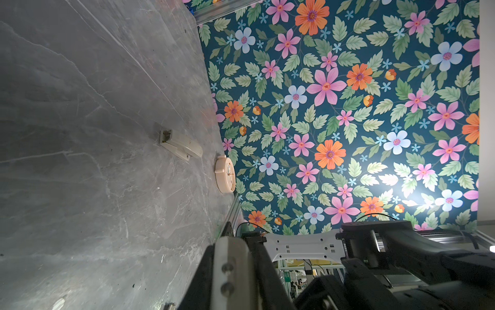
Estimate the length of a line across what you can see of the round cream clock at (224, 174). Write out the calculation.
True size ≈ 12.9 cm
Opposite edges: (221, 155), (228, 192)
Size in the image = sqrt((228 - 221)^2 + (192 - 155)^2) = 38 px
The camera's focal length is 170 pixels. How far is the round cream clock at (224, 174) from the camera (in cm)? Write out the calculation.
Distance = focal length * true size / size in the image = 170 * 12.9 / 38 = 57.7 cm
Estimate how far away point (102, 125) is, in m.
0.234
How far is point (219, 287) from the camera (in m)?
0.068
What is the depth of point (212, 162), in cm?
60.2
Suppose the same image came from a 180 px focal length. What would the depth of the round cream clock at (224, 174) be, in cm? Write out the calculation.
Distance = focal length * true size / size in the image = 180 * 12.9 / 38 = 61.1 cm
